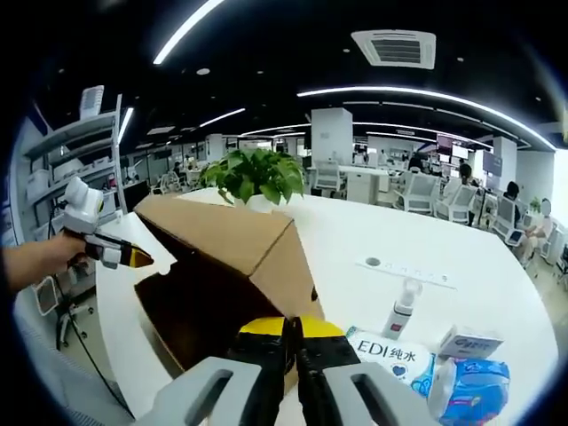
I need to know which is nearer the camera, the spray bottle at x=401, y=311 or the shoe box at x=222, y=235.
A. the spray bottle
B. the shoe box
B.
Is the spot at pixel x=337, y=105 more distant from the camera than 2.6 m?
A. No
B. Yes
B.
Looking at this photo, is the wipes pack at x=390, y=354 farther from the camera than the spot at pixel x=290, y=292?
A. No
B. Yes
B.
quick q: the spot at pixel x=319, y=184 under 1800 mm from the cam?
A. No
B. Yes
A.
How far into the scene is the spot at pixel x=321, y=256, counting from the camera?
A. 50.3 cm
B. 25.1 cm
A.
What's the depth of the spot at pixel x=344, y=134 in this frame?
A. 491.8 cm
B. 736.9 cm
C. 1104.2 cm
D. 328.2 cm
A.
